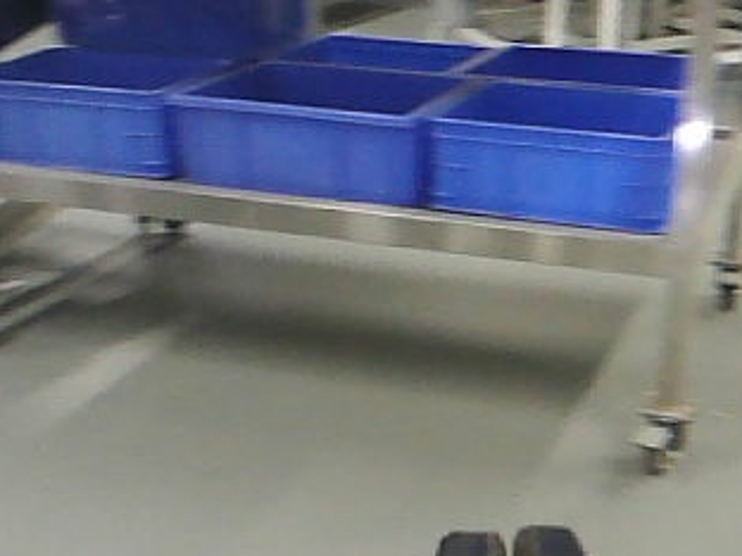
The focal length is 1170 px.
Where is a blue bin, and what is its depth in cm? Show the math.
Location: (545, 153)
Opposite edges: (434, 143), (673, 165)
Apparent span = √((673 - 434)² + (165 - 143)²) = 240 px
Actual span ≈ 40.7 cm
Depth = focal length · actual span / apparent span = 1170 · 40.7 / 240 = 198.4 cm
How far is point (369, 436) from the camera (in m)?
2.091
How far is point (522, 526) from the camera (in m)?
1.830
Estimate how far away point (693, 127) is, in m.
1.776
